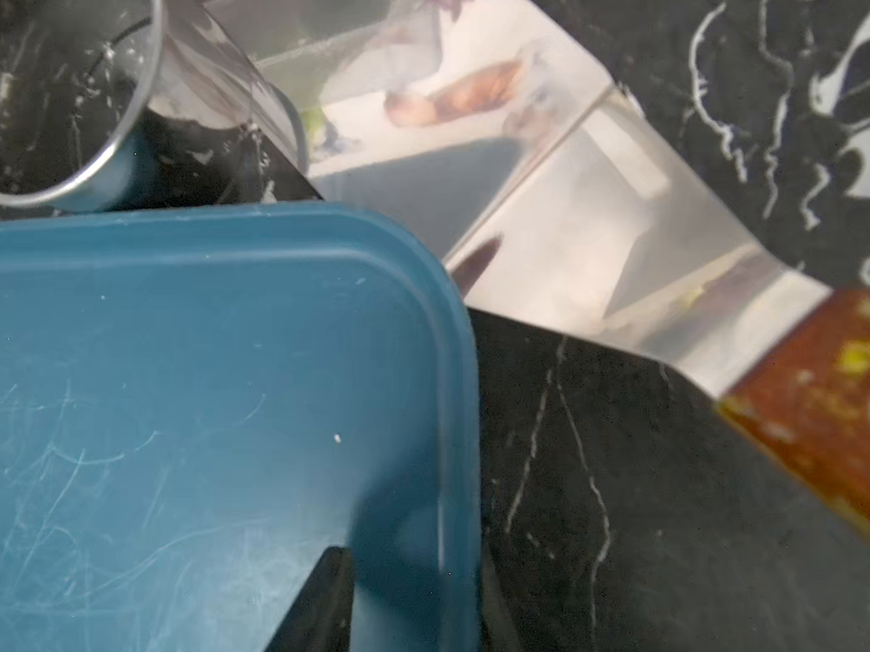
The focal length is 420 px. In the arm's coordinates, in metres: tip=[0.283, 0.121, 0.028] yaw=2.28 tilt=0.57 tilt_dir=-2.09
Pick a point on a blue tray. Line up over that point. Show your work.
Blue tray: pixel (143, 403)
Where the gripper would land: (415, 565)
Offset right in the image ~ -0.075 m
Offset up in the image ~ 0.032 m
Image right, in the arm's axes = (cos(yaw), sin(yaw)) = (cos(2.28), sin(2.28)) = (-0.651, 0.759)
Image up, in the arm's axes = (-sin(yaw), cos(yaw)) = (-0.759, -0.651)
Move = offset right * image right + offset up * image up = -0.075 * (-0.651, 0.759) + 0.032 * (-0.759, -0.651) = (0.025, -0.078) m
Goal = tip + move = (0.283, 0.121) + (0.025, -0.078) = (0.308, 0.043) m
Length of the move = sqrt(0.025**2 + (-0.078)**2) = 0.082 m
Lined up before moving (within 0.02 m)? 0.082 >= 0.02, so no
